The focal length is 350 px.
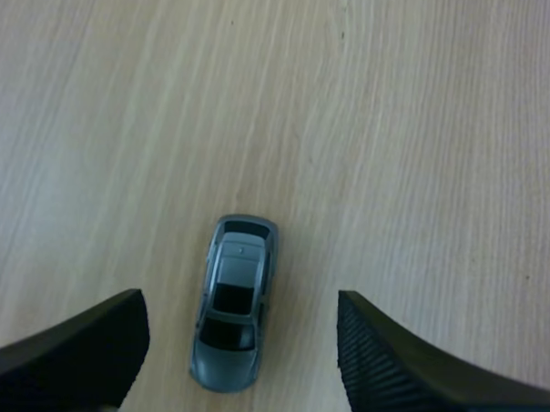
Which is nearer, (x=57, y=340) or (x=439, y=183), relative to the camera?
(x=57, y=340)

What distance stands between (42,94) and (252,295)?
12.5cm

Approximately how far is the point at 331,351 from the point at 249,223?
0.065 m

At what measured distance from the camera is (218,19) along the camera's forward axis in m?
0.166

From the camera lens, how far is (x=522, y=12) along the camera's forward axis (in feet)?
0.599

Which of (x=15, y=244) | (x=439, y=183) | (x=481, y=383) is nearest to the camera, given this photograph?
(x=481, y=383)

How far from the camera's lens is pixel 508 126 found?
0.563 feet

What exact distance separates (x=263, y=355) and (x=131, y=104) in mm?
122

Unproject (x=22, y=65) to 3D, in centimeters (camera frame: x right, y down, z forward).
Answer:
(-11.0, -6.1, 15.5)

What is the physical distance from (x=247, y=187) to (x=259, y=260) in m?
0.037

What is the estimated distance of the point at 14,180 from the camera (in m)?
0.147

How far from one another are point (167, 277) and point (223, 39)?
0.111 m

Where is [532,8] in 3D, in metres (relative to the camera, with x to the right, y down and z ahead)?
(0.136, -0.105, 0.183)

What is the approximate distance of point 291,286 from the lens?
5.93 inches

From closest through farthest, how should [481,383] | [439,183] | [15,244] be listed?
1. [481,383]
2. [15,244]
3. [439,183]

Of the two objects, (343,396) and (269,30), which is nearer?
(343,396)

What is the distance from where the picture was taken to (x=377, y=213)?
0.522 feet

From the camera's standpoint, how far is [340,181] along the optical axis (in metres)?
0.160

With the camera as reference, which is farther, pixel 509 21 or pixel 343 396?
pixel 509 21

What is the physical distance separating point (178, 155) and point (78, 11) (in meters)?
0.081

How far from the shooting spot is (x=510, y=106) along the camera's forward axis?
0.569 feet

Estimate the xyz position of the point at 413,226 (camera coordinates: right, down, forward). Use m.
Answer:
(0.063, 0.009, 0.160)

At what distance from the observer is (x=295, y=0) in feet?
0.562
